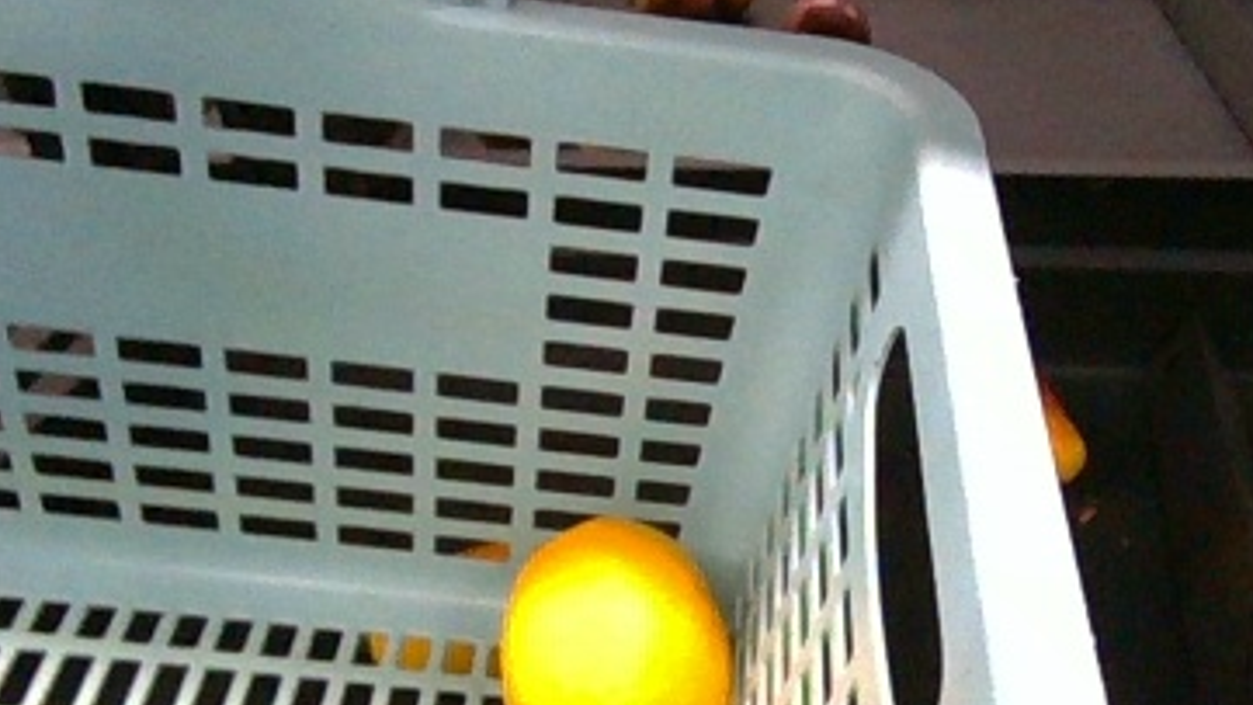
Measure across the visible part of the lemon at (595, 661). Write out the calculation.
Physical span ~ 6.4 cm
Endpoints: (498, 661), (734, 661)
Span in pixels = 734 - 498 = 236 px
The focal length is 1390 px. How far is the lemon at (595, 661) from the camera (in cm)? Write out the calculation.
Depth = focal length * physical span / span in pixels = 1390 * 6.4 / 236 = 37.7 cm
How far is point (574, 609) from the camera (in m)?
0.374
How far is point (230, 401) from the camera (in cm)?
40.0
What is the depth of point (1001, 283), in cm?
28.4
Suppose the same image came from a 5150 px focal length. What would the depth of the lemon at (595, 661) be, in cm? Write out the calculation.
Depth = focal length * physical span / span in pixels = 5150 * 6.4 / 236 = 139.7 cm
